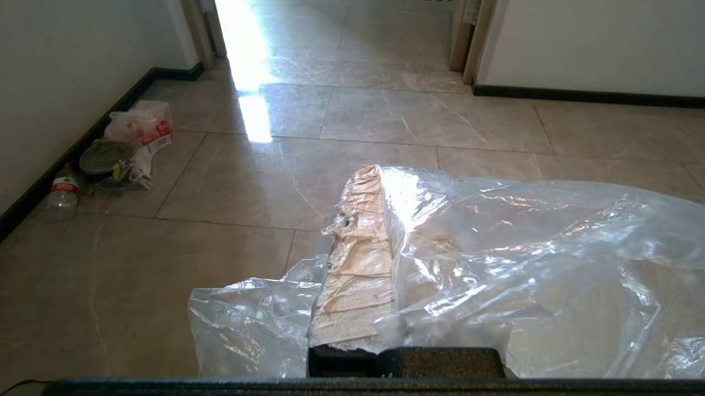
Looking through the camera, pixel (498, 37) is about 52 in away.
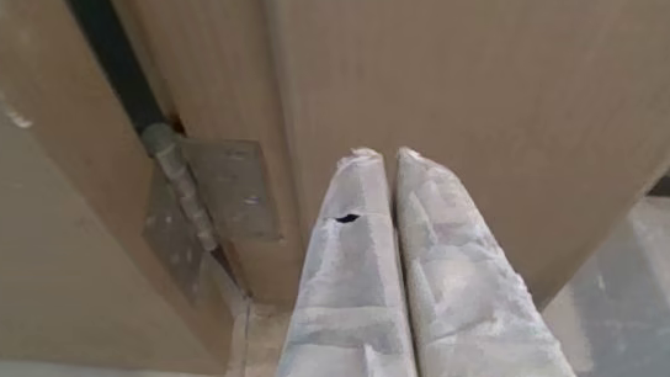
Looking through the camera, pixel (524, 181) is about 17 in away.
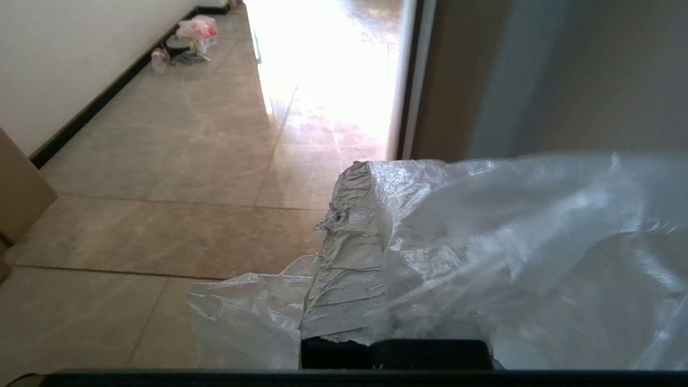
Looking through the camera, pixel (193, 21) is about 72 in away.
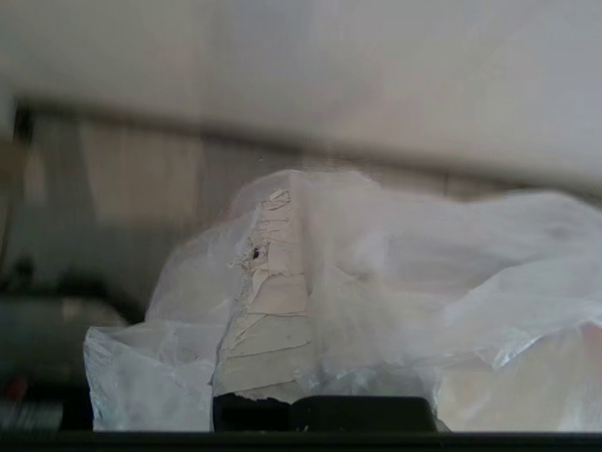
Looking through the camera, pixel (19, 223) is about 29 in away.
